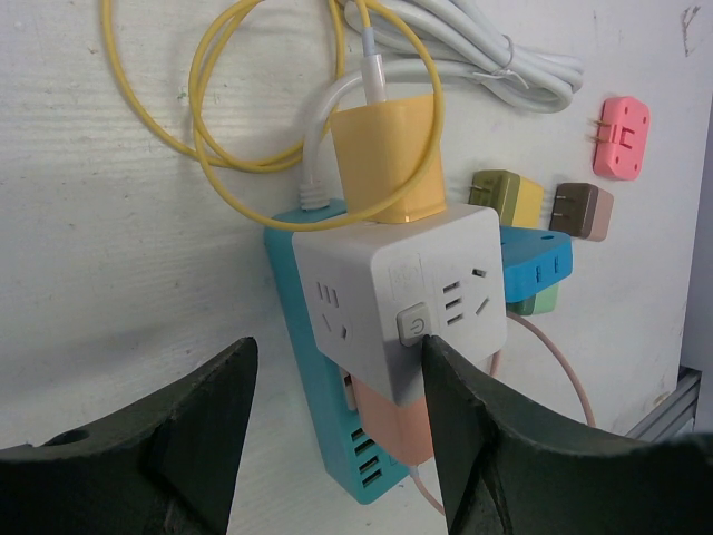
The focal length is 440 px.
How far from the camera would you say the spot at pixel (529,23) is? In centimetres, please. Roughly 27.9 cm.
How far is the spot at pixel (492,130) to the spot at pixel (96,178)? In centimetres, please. 22.3 cm
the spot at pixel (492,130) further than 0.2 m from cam Yes
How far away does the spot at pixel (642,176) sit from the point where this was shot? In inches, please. I'd say 16.3 in.
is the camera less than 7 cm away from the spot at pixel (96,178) No
